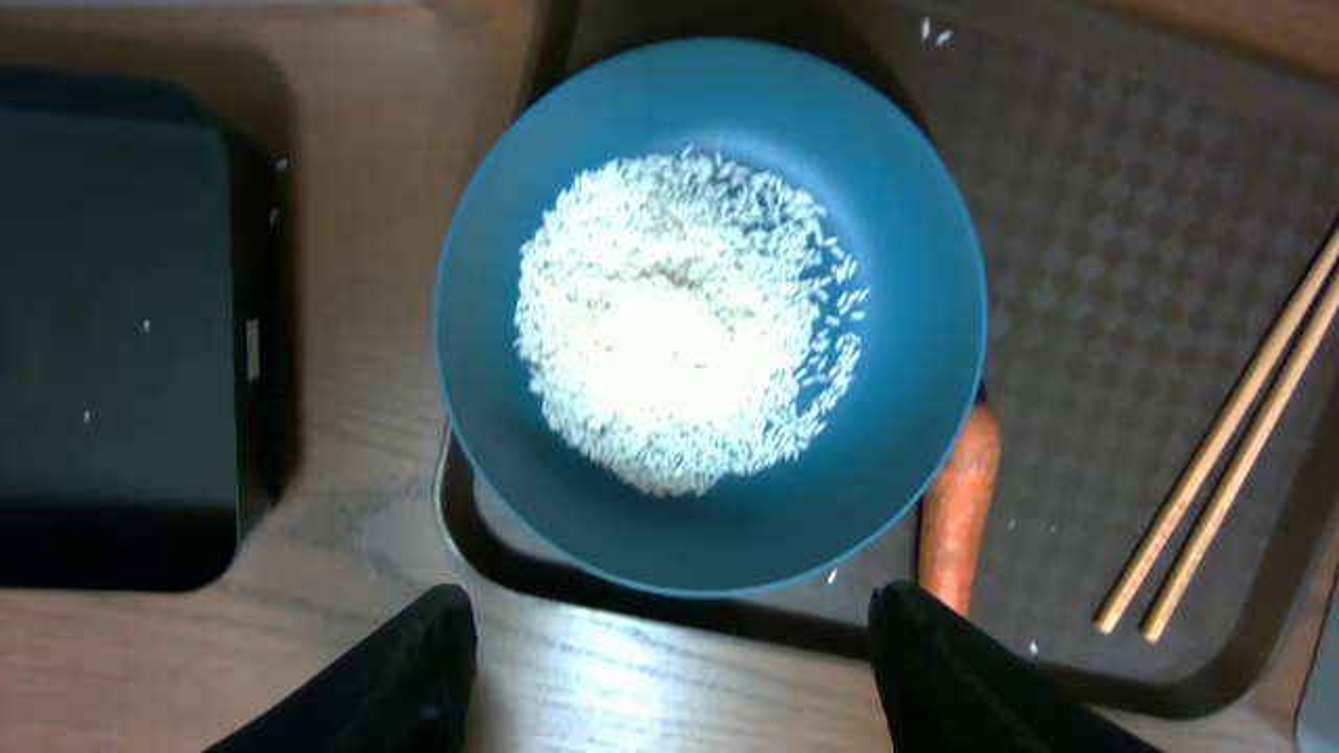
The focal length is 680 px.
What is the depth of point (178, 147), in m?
0.263
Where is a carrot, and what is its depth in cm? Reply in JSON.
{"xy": [961, 513], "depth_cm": 29.0}
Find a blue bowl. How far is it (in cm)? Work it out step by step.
Pixel: (900, 189)
Edges: (515, 512), (908, 119)
Span in the image = sqrt((908 - 515)**2 + (512 - 119)**2) = 556 px
Actual span ~ 20.7 cm
Depth = focal length * actual span / span in the image = 680 * 20.7 / 556 = 25.3 cm
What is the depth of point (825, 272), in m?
0.291
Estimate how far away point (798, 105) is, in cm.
25.9
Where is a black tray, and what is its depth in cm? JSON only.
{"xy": [1130, 272], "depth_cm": 30.7}
